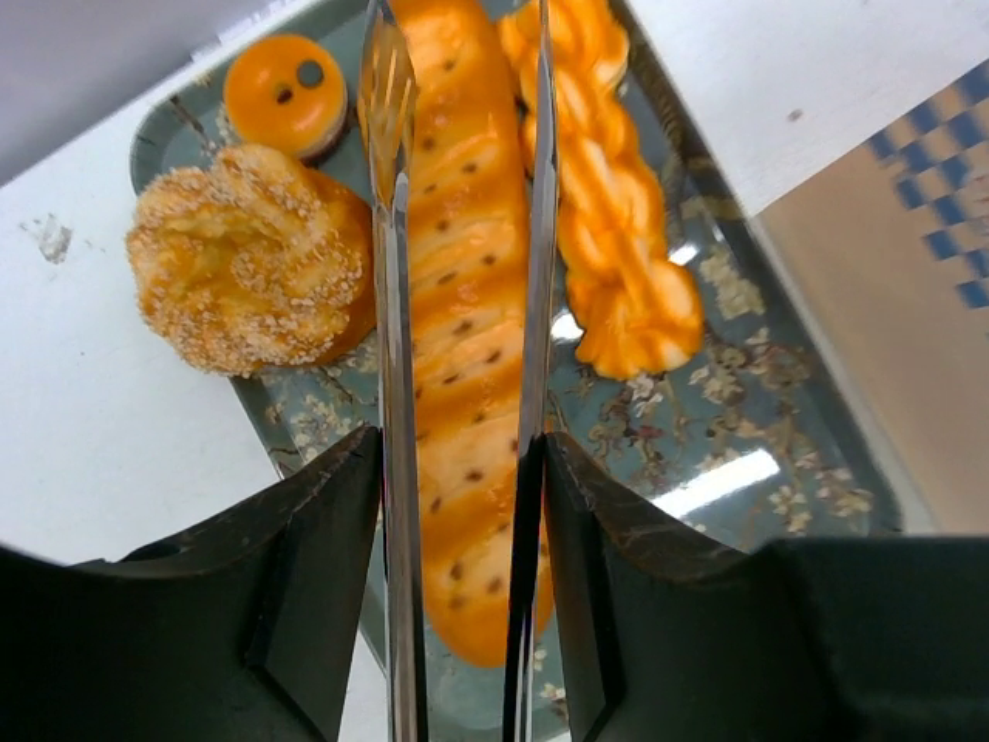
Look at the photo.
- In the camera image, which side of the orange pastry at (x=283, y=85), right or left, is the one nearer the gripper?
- Right.
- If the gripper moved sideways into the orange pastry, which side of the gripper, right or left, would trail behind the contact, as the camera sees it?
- Right.
